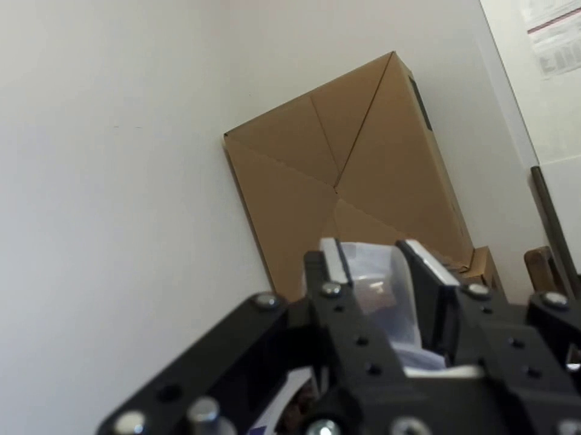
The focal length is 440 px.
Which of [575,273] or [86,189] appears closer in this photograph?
[86,189]

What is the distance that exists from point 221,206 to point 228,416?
3.485 feet

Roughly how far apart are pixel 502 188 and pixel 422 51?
16.38 inches

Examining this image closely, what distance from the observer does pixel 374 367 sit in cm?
9.0

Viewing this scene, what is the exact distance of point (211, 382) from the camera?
9.1cm

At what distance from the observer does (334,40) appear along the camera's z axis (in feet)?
4.098

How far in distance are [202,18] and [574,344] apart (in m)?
1.325

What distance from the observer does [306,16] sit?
1.265m

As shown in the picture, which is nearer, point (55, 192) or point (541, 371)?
point (541, 371)

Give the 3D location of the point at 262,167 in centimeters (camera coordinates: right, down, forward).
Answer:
(-7.7, -13.9, 121.6)

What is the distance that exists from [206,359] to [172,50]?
3.636ft

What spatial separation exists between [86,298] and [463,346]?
2.330ft

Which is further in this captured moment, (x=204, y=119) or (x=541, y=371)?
(x=204, y=119)

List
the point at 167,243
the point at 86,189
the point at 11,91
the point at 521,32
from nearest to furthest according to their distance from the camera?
the point at 11,91, the point at 86,189, the point at 167,243, the point at 521,32

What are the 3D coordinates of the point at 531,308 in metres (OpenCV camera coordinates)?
(0.065, 0.024, 0.119)

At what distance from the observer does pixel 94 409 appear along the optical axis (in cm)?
68.7

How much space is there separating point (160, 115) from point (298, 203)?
0.419 metres

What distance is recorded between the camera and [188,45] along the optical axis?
115.6cm

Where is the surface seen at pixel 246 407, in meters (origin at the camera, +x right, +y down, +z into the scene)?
(-0.011, 0.047, 0.109)

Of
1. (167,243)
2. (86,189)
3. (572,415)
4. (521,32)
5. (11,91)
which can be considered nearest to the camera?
(572,415)

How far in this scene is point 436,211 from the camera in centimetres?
104.0

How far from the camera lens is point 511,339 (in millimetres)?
99

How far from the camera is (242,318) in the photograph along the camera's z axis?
11.3cm
